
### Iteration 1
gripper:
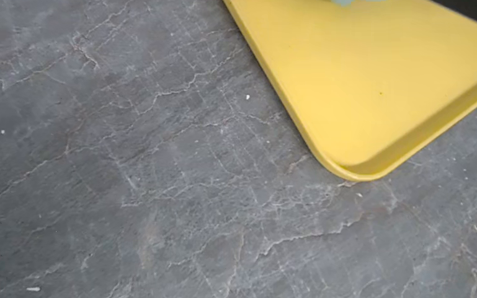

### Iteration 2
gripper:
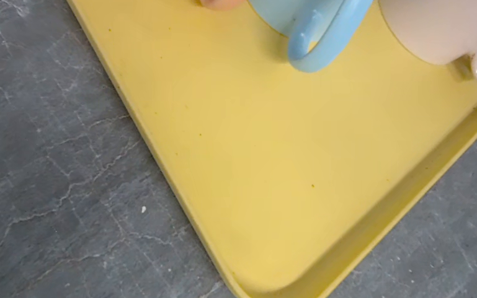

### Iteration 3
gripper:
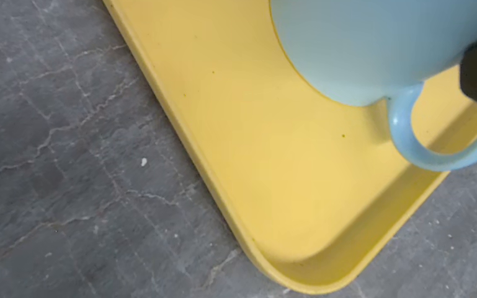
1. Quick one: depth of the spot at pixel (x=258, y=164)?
Approximately 17.4 cm.
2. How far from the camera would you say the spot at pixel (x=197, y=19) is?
Close to 17.3 cm.
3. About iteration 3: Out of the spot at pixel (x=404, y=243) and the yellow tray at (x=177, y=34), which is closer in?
The yellow tray at (x=177, y=34) is closer to the camera.
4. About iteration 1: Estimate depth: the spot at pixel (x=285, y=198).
24.7 cm from the camera.
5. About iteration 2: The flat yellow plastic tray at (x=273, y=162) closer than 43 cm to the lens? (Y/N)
Y
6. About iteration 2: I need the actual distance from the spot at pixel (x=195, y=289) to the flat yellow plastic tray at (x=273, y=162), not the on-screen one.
Around 7.4 cm, point to point.
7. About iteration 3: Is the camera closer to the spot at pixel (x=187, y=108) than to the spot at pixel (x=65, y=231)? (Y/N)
N
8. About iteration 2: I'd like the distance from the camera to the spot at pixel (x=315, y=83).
Maybe 26.0 cm.
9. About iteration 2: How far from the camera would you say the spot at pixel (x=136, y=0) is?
I'd estimate 21.5 cm.
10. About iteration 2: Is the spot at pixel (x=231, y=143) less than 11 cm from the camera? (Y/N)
N
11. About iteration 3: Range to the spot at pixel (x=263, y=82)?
That's 18.3 cm.
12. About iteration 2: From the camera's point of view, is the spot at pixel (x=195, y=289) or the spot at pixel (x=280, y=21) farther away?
The spot at pixel (x=280, y=21) is farther.
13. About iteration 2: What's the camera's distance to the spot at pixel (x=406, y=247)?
26.2 cm or so.
